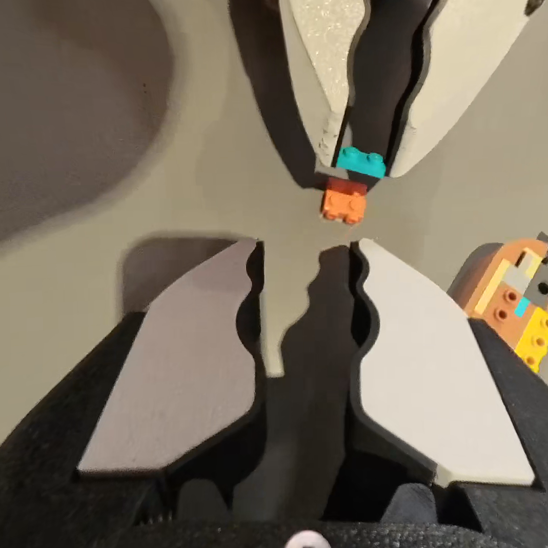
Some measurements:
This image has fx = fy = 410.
<question>Which is closer: the point at (x=283, y=253), the point at (x=399, y=329)?
A) the point at (x=283, y=253) B) the point at (x=399, y=329)</question>
<answer>B</answer>
<question>Which is closer: the point at (x=170, y=495), the point at (x=57, y=179)?
A) the point at (x=170, y=495) B) the point at (x=57, y=179)</question>
<answer>A</answer>
<question>Which is closer: the point at (x=535, y=193), the point at (x=98, y=387)?
A) the point at (x=535, y=193) B) the point at (x=98, y=387)</question>
<answer>B</answer>
